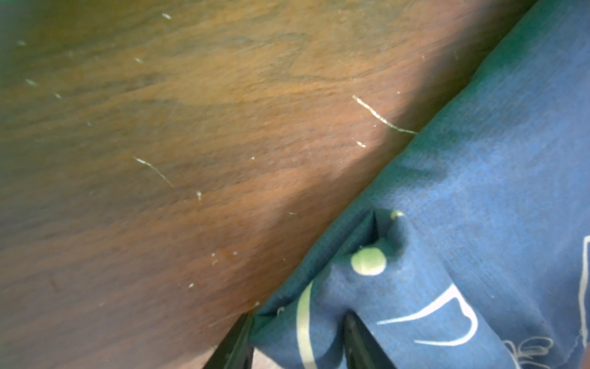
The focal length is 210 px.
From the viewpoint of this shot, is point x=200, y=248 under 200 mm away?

yes

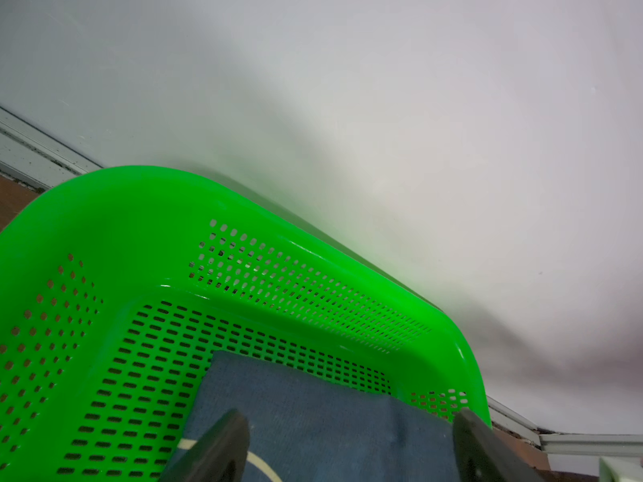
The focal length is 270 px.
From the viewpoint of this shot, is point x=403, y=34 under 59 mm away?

no

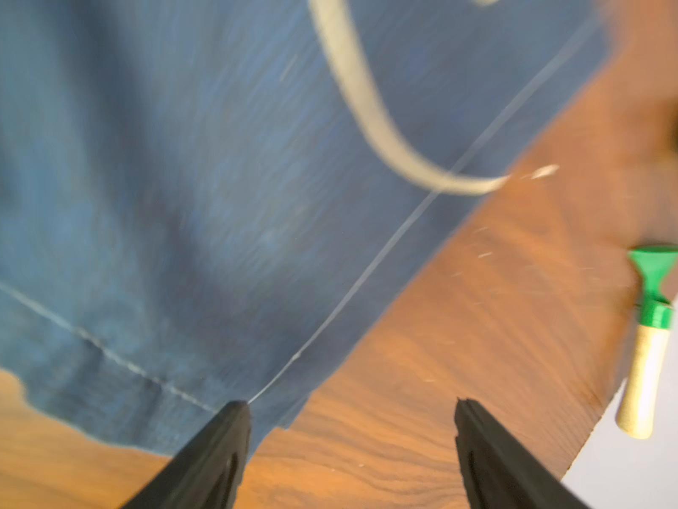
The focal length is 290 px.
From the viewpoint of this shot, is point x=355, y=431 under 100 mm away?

no

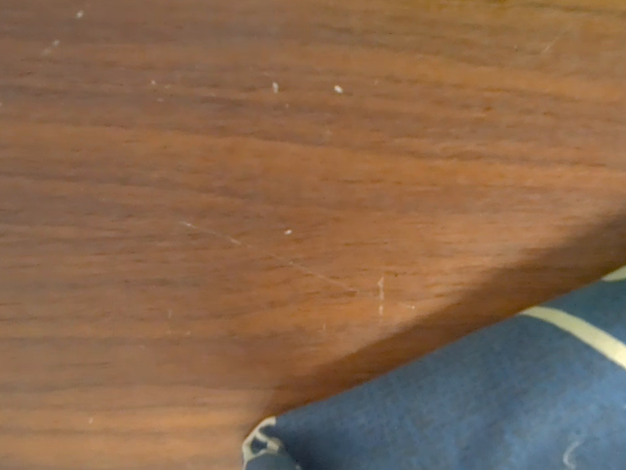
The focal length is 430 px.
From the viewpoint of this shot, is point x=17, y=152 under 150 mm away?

yes

